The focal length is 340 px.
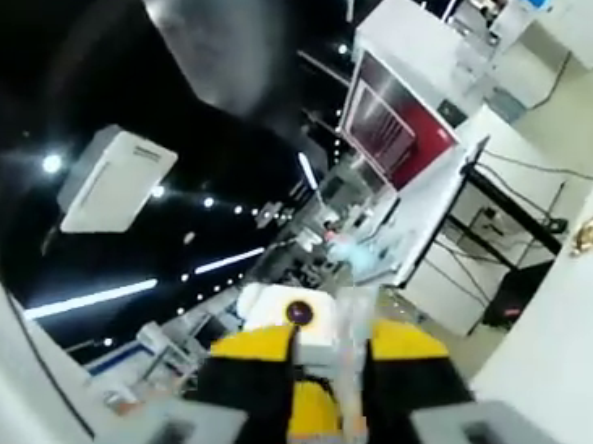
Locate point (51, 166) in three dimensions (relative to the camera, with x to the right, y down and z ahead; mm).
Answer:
(-1940, -352, 2136)

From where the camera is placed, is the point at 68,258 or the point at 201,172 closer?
the point at 68,258

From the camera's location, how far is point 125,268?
14.597ft

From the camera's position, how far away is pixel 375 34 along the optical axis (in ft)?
13.827

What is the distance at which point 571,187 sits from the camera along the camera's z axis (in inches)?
61.85

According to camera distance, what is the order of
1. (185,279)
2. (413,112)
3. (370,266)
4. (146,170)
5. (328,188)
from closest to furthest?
(413,112) < (370,266) < (146,170) < (328,188) < (185,279)

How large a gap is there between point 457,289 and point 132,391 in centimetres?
561.1

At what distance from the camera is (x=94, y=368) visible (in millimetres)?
4962

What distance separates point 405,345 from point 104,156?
2525 millimetres

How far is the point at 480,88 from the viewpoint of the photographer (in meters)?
3.633

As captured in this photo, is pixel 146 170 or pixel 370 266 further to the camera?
pixel 146 170

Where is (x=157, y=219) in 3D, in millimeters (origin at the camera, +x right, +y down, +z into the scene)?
(-1817, 11, 4213)

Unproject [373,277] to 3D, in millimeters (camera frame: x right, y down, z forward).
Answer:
(129, 97, 563)

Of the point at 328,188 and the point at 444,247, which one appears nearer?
the point at 444,247

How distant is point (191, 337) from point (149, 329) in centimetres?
74.3

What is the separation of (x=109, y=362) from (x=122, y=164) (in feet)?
14.987

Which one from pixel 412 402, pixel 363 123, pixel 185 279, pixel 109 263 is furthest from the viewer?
pixel 185 279

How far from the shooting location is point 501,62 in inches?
113.02

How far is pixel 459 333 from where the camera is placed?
1750 millimetres

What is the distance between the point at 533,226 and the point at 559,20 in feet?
8.369

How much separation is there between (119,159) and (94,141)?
0.239 m

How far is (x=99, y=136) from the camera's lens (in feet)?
7.023

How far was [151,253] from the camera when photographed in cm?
475.0
